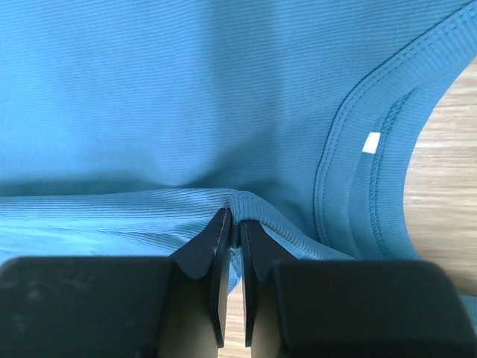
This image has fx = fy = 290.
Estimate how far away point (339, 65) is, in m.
0.132
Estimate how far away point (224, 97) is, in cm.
14.9
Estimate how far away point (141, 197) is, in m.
0.186
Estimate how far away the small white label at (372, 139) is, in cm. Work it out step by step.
Physical size: about 1.1 cm
Endpoints: (368, 153), (375, 132)
Size in pixels = sqrt((375 - 368)^2 + (153 - 132)^2) = 22 px
Distance from the camera = focal length * physical size / size in pixels = 290 * 1.1 / 22 = 14.5 cm
